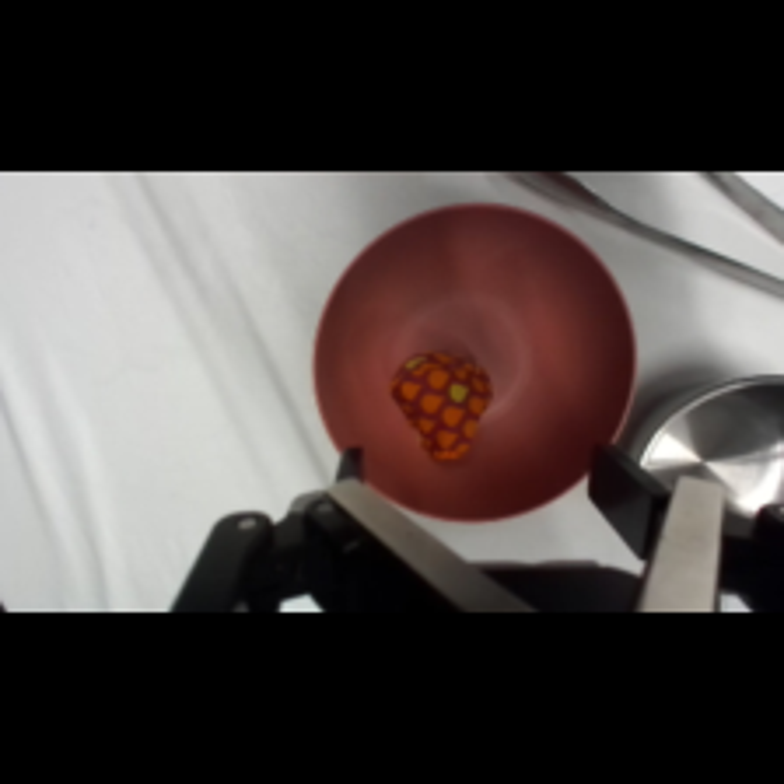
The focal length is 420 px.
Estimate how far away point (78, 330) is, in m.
0.311
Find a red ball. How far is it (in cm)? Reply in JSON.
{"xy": [442, 404], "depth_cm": 27.7}
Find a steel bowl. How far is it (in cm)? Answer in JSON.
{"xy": [719, 446], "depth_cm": 27.8}
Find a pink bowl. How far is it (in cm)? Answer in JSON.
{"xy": [474, 358], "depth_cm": 28.5}
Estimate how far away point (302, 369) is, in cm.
30.0
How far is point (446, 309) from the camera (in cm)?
28.1
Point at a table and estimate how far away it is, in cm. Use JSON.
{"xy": [159, 351], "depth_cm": 30.8}
